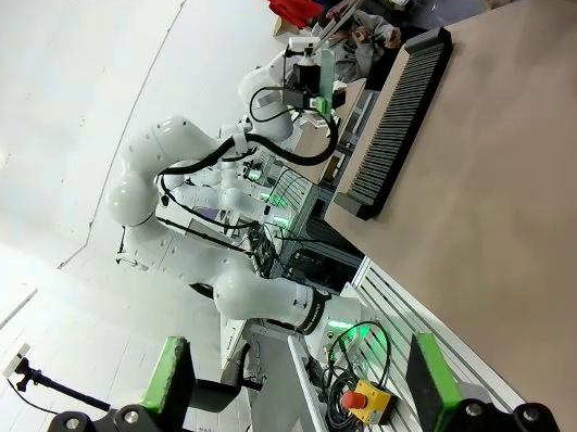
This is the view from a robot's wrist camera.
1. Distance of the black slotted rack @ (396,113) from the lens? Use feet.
3.0 ft
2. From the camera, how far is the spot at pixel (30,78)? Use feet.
13.8 ft
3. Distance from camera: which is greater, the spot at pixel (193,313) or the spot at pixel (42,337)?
the spot at pixel (193,313)
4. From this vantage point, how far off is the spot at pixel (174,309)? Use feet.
15.3 ft
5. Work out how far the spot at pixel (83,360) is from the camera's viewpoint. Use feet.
9.6 ft
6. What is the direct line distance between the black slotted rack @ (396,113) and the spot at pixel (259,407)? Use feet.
3.5 ft
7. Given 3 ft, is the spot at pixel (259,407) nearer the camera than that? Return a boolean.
false
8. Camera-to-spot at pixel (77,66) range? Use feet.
14.3 ft
